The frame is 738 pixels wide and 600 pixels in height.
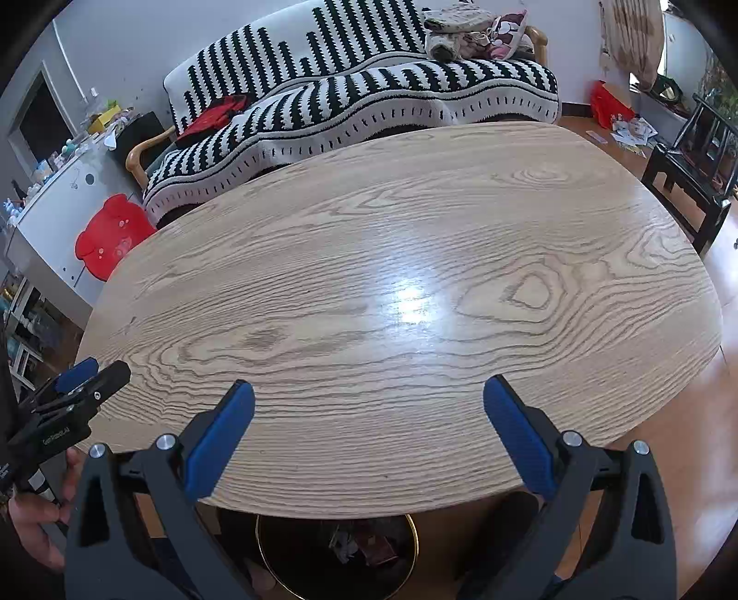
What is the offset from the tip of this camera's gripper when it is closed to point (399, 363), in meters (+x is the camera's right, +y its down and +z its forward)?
(0.022, 0.011, 0.091)

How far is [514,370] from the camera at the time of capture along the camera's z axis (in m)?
0.192

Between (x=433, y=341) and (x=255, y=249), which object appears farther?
(x=255, y=249)

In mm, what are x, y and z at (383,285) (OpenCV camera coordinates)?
(12, -16, 268)

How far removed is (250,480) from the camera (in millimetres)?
189

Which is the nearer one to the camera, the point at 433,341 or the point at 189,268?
the point at 433,341

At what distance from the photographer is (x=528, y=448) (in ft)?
0.222

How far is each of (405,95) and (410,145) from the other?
0.431 meters

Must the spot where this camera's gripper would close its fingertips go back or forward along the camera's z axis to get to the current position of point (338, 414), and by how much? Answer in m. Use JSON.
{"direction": "forward", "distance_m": 0.080}

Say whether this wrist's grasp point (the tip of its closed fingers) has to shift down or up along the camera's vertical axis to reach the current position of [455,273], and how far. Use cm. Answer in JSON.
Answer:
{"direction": "up", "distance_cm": 6.4}

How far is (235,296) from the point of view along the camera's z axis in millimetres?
314

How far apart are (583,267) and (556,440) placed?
0.775 feet

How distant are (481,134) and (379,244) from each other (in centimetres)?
31.0

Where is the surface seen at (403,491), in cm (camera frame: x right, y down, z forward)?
(2.3, 13.1, 16.4)

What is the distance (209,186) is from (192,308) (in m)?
0.722

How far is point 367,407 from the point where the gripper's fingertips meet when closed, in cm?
8.9

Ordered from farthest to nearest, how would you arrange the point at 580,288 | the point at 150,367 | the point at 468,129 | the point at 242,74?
the point at 242,74 > the point at 468,129 > the point at 150,367 > the point at 580,288

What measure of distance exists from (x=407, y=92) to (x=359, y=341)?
2.581ft

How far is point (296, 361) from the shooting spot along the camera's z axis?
244 mm

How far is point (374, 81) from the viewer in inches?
26.59

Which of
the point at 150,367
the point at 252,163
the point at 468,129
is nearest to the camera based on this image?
the point at 150,367

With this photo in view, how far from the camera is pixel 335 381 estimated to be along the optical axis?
0.738ft

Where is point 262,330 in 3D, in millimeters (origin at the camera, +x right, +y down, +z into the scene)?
(-110, 28, 274)

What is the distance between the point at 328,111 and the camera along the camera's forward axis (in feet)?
2.313

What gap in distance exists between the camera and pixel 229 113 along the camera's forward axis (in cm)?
83.8

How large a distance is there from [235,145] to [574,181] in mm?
918
